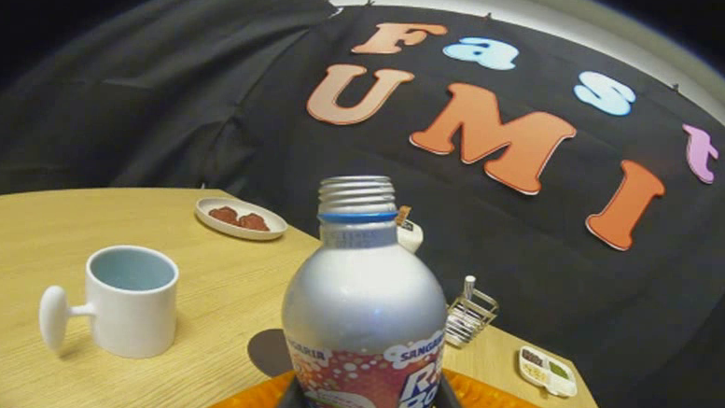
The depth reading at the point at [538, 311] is 66 cm.
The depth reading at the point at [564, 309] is 63 cm.
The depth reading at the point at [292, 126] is 93 cm.
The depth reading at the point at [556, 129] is 66 cm.
